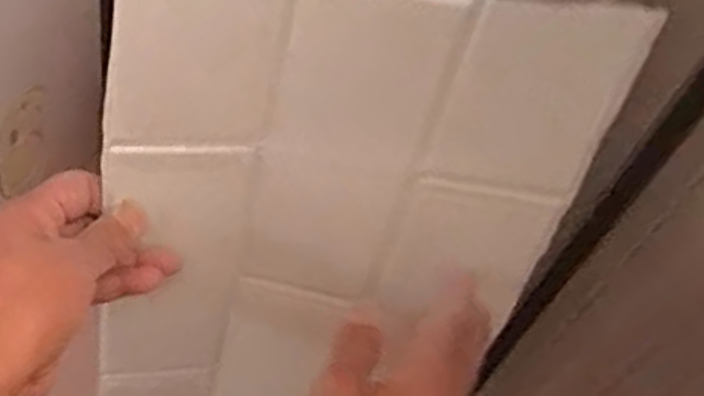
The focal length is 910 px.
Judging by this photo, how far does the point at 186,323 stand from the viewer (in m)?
0.545

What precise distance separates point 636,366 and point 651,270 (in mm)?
54

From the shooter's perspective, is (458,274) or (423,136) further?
(458,274)

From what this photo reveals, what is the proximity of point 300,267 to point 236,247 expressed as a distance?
3.8 centimetres

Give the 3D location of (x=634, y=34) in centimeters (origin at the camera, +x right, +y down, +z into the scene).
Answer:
(11.5, -6.7, 40.6)

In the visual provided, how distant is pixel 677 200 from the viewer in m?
0.452

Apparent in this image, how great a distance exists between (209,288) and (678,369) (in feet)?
0.810

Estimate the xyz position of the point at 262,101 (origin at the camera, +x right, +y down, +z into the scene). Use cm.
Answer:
(-4.3, -4.5, 42.5)

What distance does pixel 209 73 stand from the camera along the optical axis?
1.332 feet

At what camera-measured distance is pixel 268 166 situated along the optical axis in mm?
456

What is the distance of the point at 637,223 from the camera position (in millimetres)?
482

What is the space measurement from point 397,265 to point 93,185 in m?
0.170

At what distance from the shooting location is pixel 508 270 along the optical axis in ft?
1.636

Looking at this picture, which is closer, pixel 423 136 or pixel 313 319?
pixel 423 136

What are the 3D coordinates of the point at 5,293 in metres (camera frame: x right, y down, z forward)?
(-0.154, 0.042, 0.382)

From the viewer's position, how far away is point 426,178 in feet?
1.513

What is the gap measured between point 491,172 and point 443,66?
0.066 meters

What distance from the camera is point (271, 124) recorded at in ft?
1.434

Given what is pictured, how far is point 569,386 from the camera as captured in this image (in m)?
0.560

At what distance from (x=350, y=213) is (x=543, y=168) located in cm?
9.8
